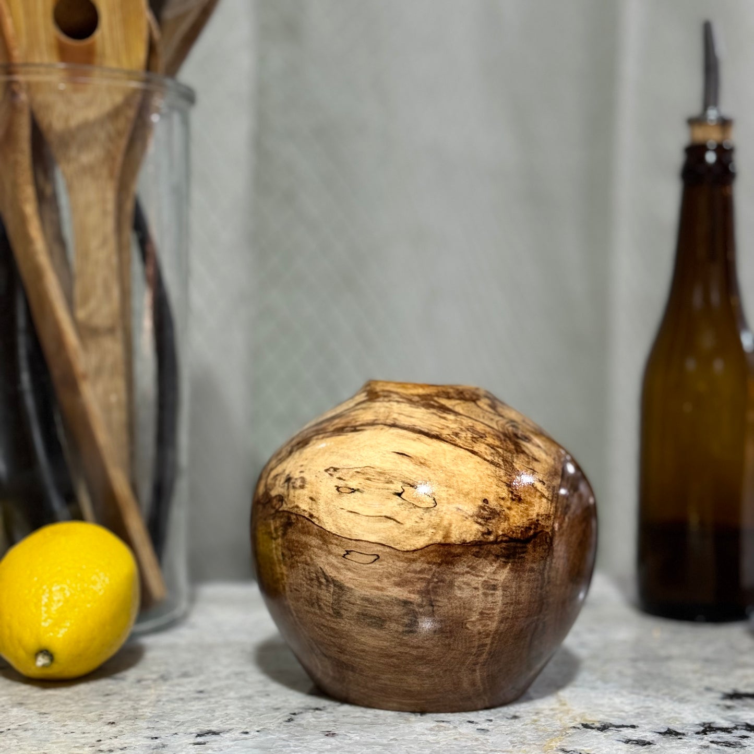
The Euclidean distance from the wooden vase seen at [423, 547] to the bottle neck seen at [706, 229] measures 11 inches.
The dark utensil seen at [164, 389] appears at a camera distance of 28 inches.
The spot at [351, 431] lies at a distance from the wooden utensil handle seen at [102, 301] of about 7 inches.
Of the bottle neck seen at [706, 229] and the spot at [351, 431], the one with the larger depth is the bottle neck seen at [706, 229].
